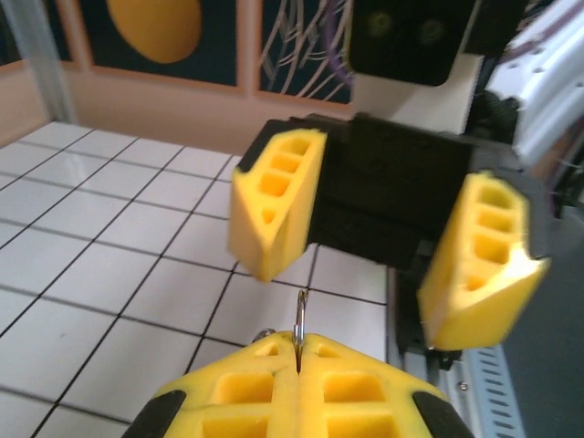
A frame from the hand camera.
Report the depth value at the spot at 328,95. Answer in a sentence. Seen from the camera, the spot at 328,95 lies at a depth of 67.1 cm.
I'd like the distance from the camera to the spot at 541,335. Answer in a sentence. The distance from the camera to the spot at 541,335 is 43.0 cm.
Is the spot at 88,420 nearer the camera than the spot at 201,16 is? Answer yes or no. yes
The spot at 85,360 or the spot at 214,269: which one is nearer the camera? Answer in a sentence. Of the spot at 85,360 and the spot at 214,269, the camera is closer to the spot at 85,360.
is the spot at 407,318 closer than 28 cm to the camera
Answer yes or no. no
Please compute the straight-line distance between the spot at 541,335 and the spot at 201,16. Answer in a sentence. The real-world distance between the spot at 541,335 and the spot at 201,16 is approximately 71.0 cm.
